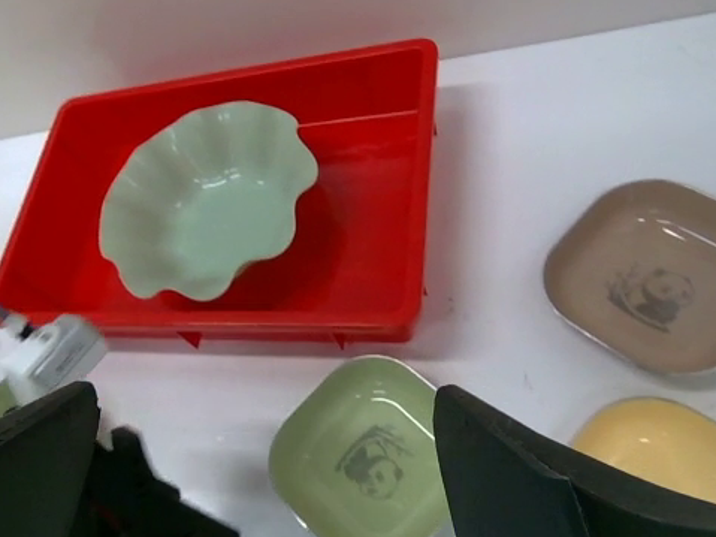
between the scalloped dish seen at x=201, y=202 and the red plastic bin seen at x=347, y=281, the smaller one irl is the scalloped dish.
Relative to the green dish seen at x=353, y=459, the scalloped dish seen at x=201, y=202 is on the left in the image.
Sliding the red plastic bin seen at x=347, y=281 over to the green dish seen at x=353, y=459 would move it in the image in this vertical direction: down.
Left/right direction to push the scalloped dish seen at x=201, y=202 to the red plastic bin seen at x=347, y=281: right.
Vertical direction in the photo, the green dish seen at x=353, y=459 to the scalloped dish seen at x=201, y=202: up.
